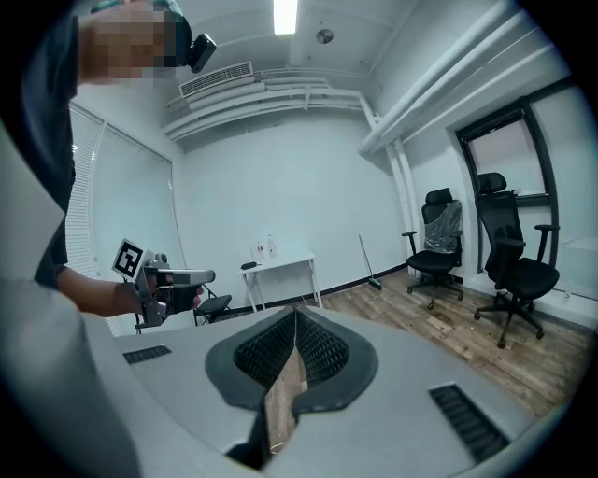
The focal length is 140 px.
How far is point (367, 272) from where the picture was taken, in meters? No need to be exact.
2.08
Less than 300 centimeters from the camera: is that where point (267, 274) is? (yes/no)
Yes
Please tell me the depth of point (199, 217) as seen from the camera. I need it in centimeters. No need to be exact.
182
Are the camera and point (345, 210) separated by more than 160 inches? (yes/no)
No
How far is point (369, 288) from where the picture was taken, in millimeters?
1902
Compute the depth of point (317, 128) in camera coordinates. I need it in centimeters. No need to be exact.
192
